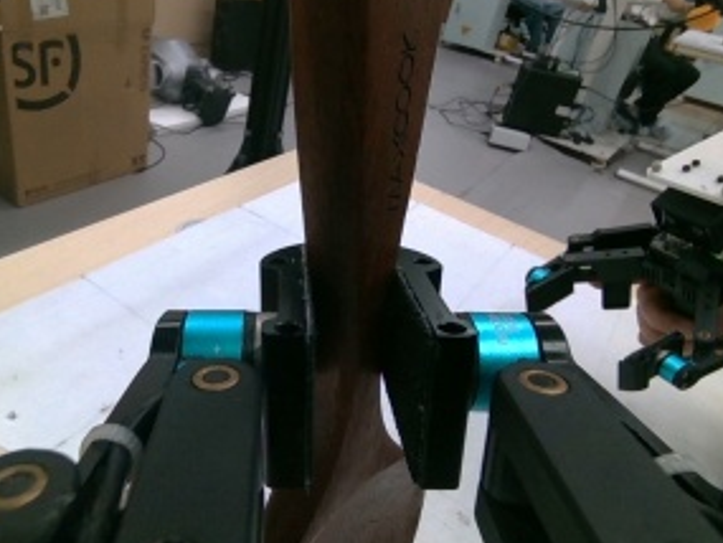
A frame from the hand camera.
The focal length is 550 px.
**Estimate how far from the lens pixel (168, 128) is. I need it in metres. A rough figure will do. Reply in plain English.**
Estimated at 2.3 meters.

**closest to cam between pixel (709, 229) and the brown handle at (358, 153)? Reply in plain English.**
The closer one is the brown handle at (358, 153).

**Determine whether pixel (13, 21) or pixel (24, 305) is closer to the camera. Reply in plain English.**
Pixel (24, 305), by the look of it.

**Taking pixel (59, 67) as the closer one, how much farther is pixel (632, 128) (metres)? A rough figure will do. Reply in plain English.**
Pixel (632, 128) sits 2.3 meters further back.

**Determine whether pixel (531, 156) is located at a distance greater than 2 meters from the camera. Reply YES or NO.**
YES

